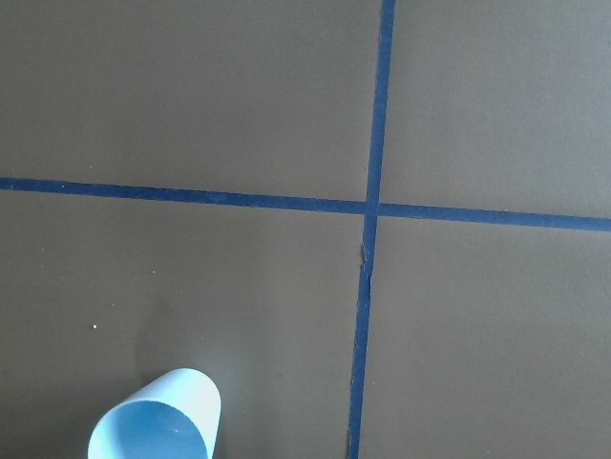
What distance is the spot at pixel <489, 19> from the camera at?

341 mm

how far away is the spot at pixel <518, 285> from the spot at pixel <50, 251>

377 mm

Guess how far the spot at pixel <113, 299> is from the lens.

356 mm

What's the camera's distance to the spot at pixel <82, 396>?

361 mm

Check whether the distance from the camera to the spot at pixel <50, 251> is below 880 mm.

Yep

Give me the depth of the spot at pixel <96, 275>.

355 mm

